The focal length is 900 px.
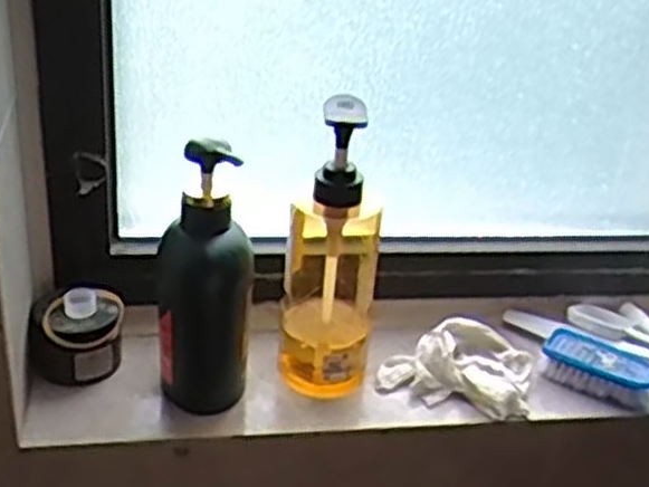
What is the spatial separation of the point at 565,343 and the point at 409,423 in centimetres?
16.1

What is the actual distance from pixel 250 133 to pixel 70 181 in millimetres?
146

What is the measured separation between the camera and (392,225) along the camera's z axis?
0.83 metres

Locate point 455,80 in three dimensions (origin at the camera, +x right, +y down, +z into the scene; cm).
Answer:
(10.2, -12.7, 69.8)

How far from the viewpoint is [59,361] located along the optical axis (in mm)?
665

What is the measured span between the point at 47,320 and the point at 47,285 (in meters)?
0.05

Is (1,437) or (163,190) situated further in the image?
(163,190)

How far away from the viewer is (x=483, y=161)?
2.440 feet

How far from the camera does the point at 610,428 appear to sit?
700 mm

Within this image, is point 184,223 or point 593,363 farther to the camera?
point 593,363

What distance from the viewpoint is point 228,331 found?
630mm

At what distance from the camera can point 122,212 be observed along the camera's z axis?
0.71 m

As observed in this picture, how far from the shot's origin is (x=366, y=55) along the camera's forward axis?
0.67 m

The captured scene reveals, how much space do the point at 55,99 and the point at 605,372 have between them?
1.528 feet

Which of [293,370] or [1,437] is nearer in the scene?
[1,437]

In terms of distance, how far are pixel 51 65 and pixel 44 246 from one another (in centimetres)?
14.3

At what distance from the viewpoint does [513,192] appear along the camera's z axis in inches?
30.47

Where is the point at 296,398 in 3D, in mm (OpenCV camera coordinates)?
(-21, 119, 690)

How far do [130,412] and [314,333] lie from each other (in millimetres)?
151

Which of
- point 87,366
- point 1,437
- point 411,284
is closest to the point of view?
point 1,437

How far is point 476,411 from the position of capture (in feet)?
2.24

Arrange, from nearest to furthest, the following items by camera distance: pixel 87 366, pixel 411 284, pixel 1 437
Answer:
pixel 1 437 < pixel 87 366 < pixel 411 284

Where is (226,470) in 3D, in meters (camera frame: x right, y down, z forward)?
(-0.071, 0.164, 0.649)
